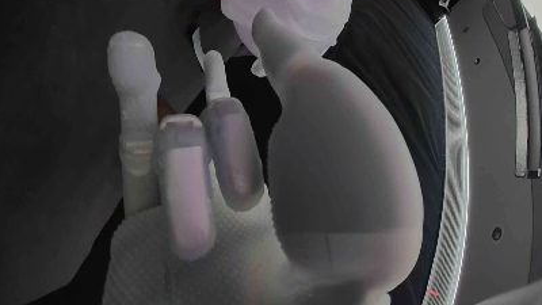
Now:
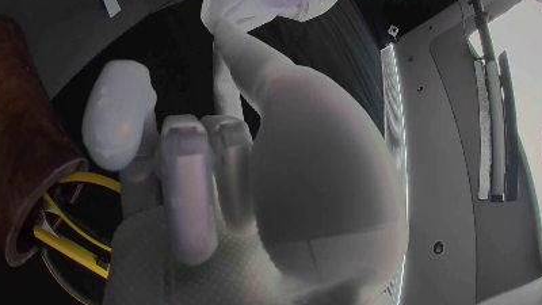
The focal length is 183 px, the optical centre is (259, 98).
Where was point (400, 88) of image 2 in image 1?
[457, 64]
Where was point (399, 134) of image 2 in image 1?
[458, 114]
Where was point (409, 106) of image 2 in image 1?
[467, 81]
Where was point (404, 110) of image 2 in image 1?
[462, 87]
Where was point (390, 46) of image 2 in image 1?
[444, 19]
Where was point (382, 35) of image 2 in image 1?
[435, 9]
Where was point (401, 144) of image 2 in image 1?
[462, 123]
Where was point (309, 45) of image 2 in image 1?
[356, 40]
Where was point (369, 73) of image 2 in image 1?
[422, 54]
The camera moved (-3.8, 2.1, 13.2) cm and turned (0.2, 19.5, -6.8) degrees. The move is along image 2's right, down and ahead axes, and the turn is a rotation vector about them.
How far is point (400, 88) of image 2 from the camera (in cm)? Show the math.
Match in image 1: (457, 64)
Lens distortion: too large to triangulate
Depth by eye ≈ 168.5 cm
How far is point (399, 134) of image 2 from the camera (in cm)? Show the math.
Match in image 1: (458, 114)
Lens distortion: too large to triangulate
Depth by eye ≈ 142.5 cm
